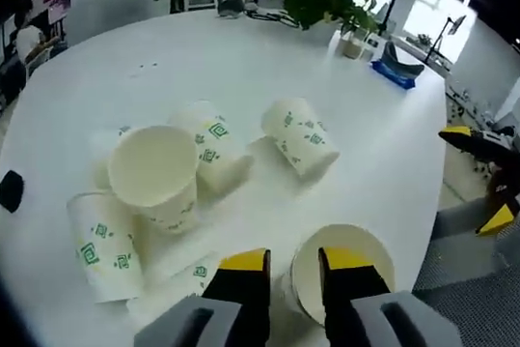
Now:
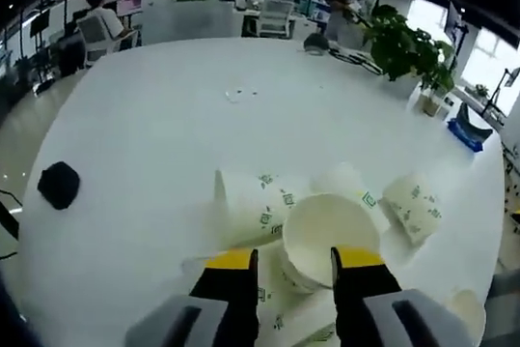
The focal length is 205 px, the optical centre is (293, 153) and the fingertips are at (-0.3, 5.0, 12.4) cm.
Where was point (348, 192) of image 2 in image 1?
[194, 125]
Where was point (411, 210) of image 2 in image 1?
[287, 139]
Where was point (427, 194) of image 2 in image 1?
[303, 120]
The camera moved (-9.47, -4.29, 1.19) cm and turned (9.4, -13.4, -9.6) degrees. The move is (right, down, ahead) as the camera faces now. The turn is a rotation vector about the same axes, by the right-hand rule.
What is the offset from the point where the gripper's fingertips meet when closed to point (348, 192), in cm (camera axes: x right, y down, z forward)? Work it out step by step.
In image 1: (194, 125)
Lens distortion: too large to triangulate
Estimated depth ≈ 18.3 cm
Right of the camera ≈ 5.2 cm
Down from the camera ≈ 3.6 cm
From the fingertips = (right, down, depth) − fingertips = (5.2, 3.6, 18.3) − (-0.3, 5.0, 12.4) = (5.5, -1.4, 5.9) cm
Between the fingers? no
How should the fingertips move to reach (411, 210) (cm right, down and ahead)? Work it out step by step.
In image 1: (287, 139)
Lens distortion: too large to triangulate
Estimated depth ≈ 20.7 cm
Right of the camera ≈ 14.1 cm
Down from the camera ≈ 6.7 cm
From the fingertips = (right, down, depth) − fingertips = (14.1, 6.7, 20.7) − (-0.3, 5.0, 12.4) = (14.4, 1.7, 8.3) cm
Between the fingers? no
